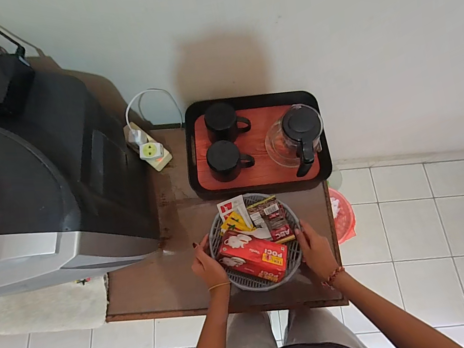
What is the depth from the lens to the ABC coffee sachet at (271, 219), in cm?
57.8
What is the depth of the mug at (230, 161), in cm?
60.2
